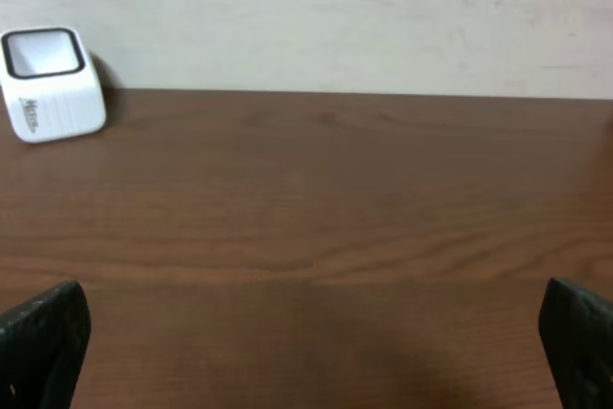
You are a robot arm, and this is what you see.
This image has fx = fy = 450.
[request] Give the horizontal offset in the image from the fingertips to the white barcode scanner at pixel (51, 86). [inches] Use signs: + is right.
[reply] -10.2
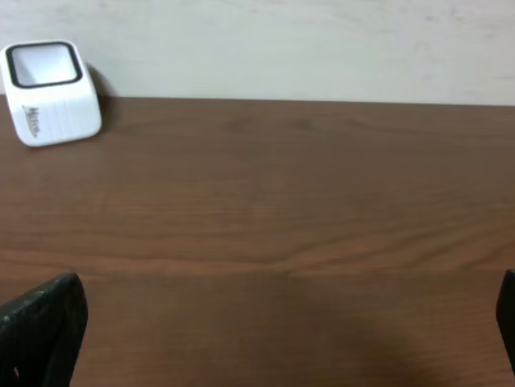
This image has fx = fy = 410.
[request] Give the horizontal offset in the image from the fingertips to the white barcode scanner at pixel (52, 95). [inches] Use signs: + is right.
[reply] -10.2
